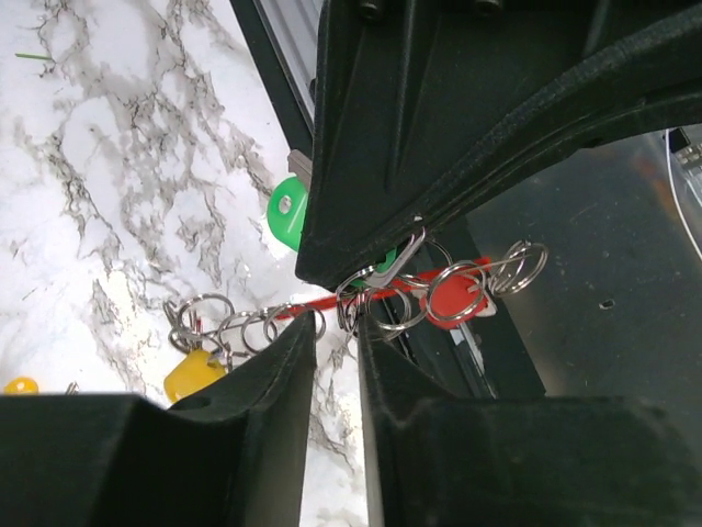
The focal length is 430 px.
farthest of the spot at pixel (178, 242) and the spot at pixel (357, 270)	spot at pixel (178, 242)
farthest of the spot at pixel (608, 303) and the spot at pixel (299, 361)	spot at pixel (608, 303)
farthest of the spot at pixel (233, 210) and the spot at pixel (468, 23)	spot at pixel (233, 210)
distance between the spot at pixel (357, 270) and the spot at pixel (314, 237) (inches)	0.6
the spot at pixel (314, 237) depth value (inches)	4.7
